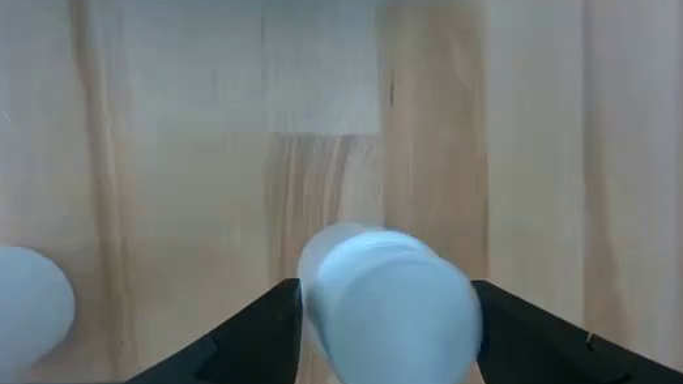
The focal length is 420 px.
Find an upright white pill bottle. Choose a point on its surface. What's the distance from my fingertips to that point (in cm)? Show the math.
Where the fingertips would meet: at (387, 298), depth ≈ 11.0 cm
Upright white pill bottle: at (384, 319), depth ≈ 8.9 cm
Ahead = object depth − fingertip depth = 8.9 − 11.0 = -2.1 cm
Right of the fingertips ≈ -0.3 cm
Down from the fingertips ≈ 0.1 cm
Distance = √(ahead² + right² + down²) = √((-2.1)² + (-0.3)² + 0.1²) = 2.1 cm
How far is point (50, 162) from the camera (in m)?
0.14
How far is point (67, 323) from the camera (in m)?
0.14
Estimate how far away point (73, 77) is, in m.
0.14
